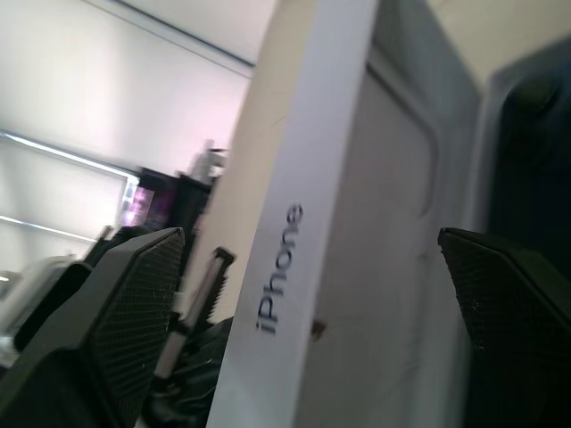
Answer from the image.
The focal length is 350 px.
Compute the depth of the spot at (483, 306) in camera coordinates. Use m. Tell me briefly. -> In this image, the depth of the spot at (483, 306) is roughly 0.078 m.
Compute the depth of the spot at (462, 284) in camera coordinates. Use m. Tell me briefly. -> In this image, the depth of the spot at (462, 284) is roughly 0.089 m.
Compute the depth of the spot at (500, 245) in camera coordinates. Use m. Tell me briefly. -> In this image, the depth of the spot at (500, 245) is roughly 0.078 m.
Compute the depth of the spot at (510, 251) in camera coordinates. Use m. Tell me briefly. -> In this image, the depth of the spot at (510, 251) is roughly 0.075 m.
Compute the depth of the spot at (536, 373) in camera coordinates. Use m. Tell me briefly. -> In this image, the depth of the spot at (536, 373) is roughly 0.063 m.
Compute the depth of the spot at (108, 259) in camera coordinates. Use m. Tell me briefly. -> In this image, the depth of the spot at (108, 259) is roughly 0.075 m.
